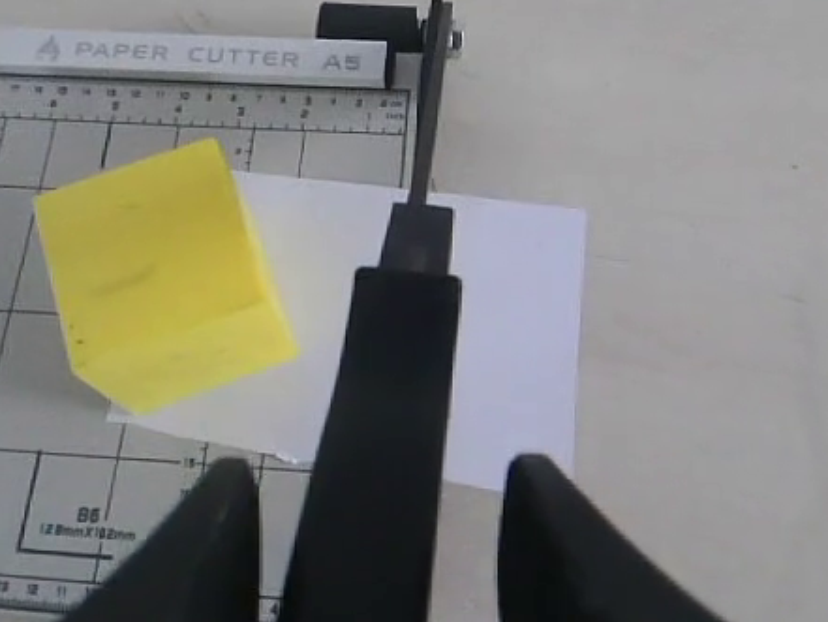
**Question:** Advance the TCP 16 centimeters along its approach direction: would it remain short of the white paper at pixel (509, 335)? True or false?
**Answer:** True.

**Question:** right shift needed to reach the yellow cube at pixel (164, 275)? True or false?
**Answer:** False.

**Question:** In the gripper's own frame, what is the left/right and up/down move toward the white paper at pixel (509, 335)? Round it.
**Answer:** 5 centimeters right; 6 centimeters down.

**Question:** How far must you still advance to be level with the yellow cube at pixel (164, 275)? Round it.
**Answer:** 16 centimeters.

